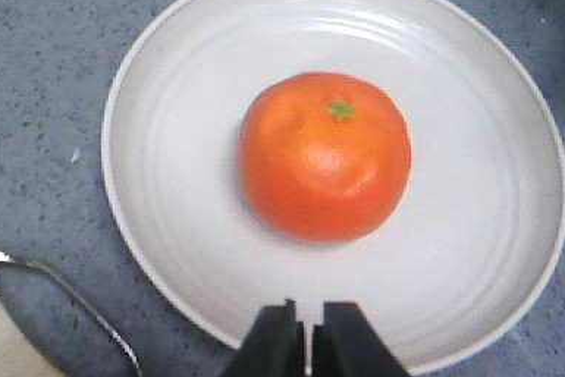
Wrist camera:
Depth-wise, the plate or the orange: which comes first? The orange, by the look of it.
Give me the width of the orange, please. It measures about 0.07m.
